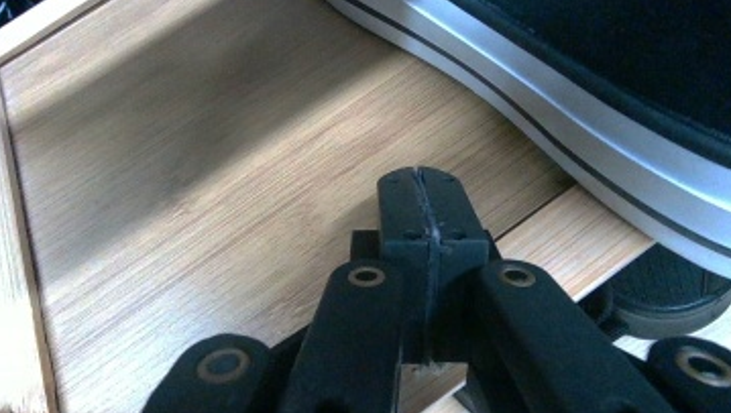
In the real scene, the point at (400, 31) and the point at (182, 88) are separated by 3.3 in, point to point.
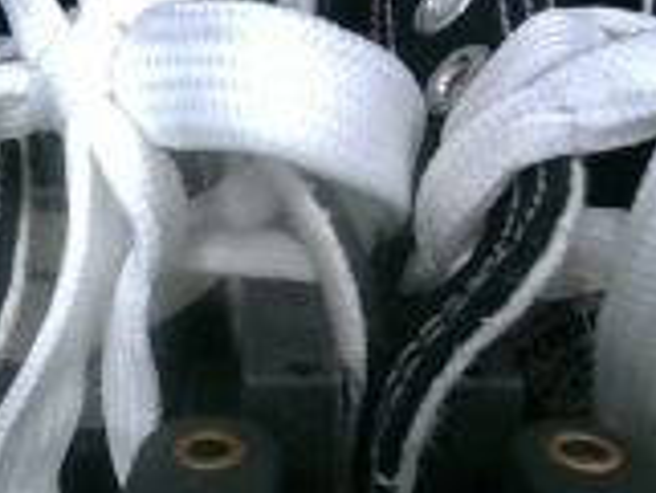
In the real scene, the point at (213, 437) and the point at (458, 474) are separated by 0.9 in, point to point.
